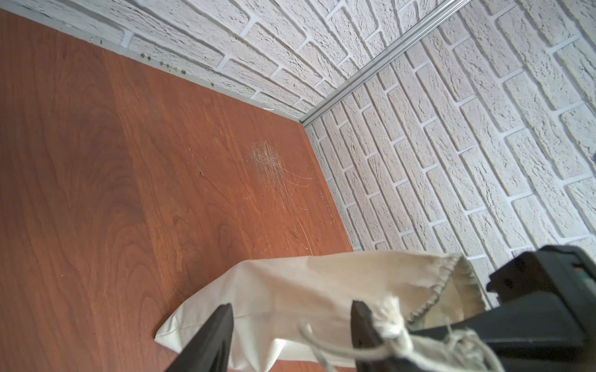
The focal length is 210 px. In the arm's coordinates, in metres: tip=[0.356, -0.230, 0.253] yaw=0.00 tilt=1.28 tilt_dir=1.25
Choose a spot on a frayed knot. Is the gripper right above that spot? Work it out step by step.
Frayed knot: at (391, 317)
Where the gripper would land: (131, 344)
Gap right in the image ~ 0.009 m
Gap up in the image ~ -0.006 m, after correcting for the viewing angle (in raw pixels, the point is above the landing spot)
Image right, in the arm's axes = (cos(yaw), sin(yaw)) = (cos(0.00), sin(0.00)) = (1.000, 0.000)
Image up, in the arm's axes = (-sin(yaw), cos(yaw)) = (0.000, 1.000)
Move = gap right * image right + gap up * image up = 0.009 * (1.000, 0.000) + (-0.006) * (0.000, 1.000) = (0.009, -0.006) m
New position = tip + move = (0.356, -0.230) + (0.009, -0.006) = (0.365, -0.236) m
Distance to move = sqrt(0.009**2 + (-0.006)**2) = 0.011 m
Lined up (within 0.02 m)? 0.011 < 0.02, so yes
